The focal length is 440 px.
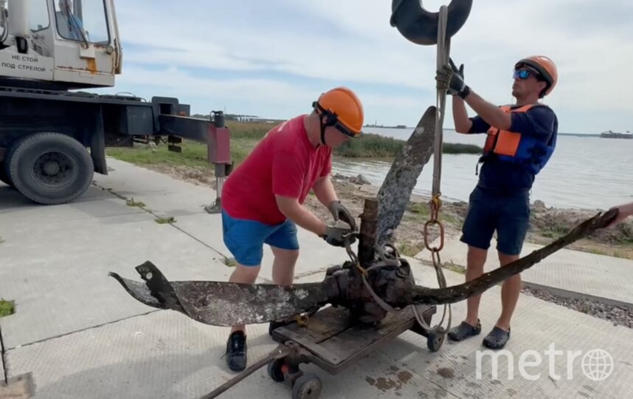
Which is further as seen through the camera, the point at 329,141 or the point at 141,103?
the point at 141,103

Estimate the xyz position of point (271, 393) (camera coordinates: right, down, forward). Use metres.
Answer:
(-0.23, 0.98, 2.23)

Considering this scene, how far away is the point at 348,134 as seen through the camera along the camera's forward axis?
6.97 ft

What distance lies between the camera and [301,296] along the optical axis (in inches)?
93.4

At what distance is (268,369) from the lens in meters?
2.33

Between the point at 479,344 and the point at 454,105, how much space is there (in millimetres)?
1496

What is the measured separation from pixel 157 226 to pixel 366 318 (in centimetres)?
344

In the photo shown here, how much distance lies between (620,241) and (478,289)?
6120 mm

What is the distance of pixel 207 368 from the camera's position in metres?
2.41

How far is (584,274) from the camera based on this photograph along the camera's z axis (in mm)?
4051

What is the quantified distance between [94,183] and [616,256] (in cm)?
787

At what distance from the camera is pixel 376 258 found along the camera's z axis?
2.37 metres

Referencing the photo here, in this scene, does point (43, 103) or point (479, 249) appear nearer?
point (479, 249)

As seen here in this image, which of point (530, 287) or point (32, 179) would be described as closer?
point (530, 287)

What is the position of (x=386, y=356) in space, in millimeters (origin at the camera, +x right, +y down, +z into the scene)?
(411, 924, 2605)

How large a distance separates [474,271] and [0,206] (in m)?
5.97

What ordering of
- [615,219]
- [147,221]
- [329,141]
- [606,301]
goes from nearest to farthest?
[615,219]
[329,141]
[606,301]
[147,221]

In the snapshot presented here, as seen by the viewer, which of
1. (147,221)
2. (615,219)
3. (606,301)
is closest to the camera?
(615,219)

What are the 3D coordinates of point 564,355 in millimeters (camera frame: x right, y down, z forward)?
(1499, 941, 2678)

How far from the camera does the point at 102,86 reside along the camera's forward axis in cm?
659

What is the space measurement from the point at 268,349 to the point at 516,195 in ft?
5.66

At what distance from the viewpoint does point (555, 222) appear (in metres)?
7.84

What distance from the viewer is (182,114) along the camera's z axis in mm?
6855
